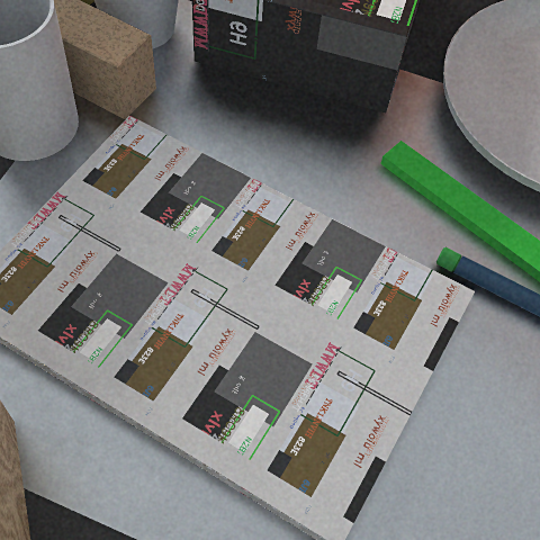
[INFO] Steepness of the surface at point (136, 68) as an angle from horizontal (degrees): 90°
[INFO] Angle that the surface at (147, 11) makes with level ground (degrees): 81°
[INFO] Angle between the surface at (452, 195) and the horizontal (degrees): 0°
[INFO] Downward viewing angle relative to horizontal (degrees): 59°
